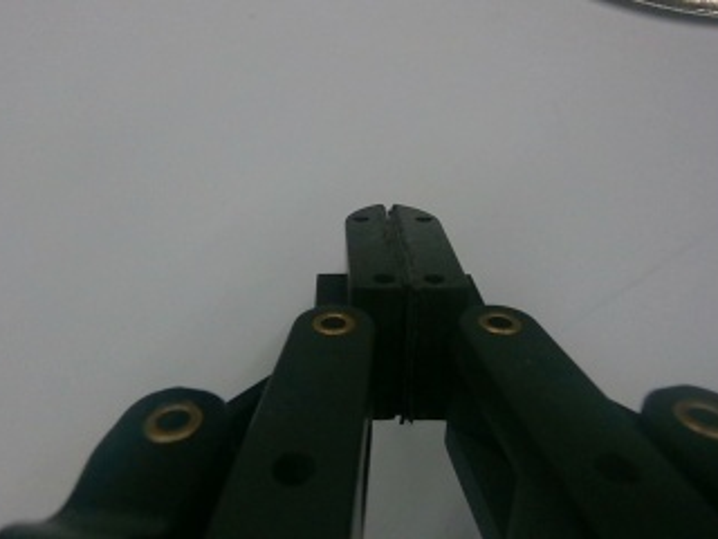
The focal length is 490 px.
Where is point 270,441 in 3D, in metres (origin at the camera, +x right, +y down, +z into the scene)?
(-0.010, 0.019, 0.054)

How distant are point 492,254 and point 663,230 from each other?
5.2cm

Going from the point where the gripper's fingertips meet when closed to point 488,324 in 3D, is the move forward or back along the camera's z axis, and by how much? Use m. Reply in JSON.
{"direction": "back", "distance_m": 0.031}

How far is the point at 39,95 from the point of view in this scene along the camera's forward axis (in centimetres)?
19.0

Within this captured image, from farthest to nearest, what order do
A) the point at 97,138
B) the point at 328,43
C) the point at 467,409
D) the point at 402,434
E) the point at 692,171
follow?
the point at 328,43
the point at 97,138
the point at 692,171
the point at 402,434
the point at 467,409

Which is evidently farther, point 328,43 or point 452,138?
point 328,43

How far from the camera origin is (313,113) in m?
0.177

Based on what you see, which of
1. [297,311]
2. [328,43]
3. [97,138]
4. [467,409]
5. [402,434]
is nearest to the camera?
[467,409]

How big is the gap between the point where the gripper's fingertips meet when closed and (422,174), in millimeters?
60

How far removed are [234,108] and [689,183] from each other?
0.512 feet

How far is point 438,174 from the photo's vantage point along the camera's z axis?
0.159m

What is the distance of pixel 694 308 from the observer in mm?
129

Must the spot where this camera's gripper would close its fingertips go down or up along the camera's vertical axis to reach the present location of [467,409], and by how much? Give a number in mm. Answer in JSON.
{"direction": "down", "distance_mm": 26}

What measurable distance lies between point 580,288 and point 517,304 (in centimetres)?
1.8

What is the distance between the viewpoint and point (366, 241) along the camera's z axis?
0.096 m

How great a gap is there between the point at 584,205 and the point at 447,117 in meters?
0.056

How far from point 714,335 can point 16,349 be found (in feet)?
0.604

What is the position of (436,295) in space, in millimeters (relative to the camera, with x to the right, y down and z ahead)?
(13, 4, 80)

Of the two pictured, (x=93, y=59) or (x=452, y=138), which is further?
(x=93, y=59)

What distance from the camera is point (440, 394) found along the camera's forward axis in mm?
83

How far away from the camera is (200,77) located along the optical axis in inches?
7.55

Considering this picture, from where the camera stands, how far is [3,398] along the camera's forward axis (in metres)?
0.123

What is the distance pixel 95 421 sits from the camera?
11.9cm

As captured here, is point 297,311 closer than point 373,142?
Yes

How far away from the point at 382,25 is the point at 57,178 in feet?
0.460

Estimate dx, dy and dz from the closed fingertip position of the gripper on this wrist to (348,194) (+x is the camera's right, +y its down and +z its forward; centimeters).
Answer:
(-0.7, -1.9, 4.8)

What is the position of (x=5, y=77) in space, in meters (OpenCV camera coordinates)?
(-0.145, -0.079, 0.197)
